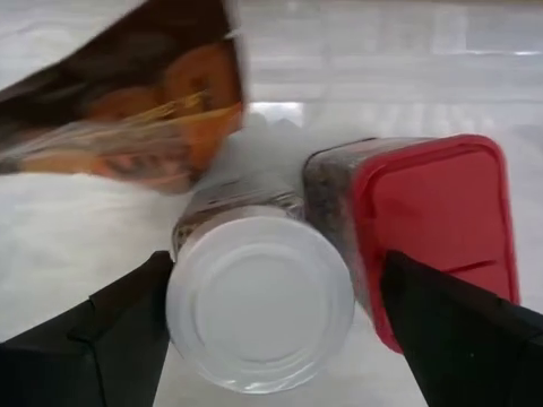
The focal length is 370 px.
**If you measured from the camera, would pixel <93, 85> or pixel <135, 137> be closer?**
pixel <93, 85>

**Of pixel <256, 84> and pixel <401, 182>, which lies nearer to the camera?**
pixel <401, 182>

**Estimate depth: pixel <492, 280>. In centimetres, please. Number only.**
12

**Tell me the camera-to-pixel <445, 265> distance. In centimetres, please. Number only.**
12

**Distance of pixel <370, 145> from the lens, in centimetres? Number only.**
15

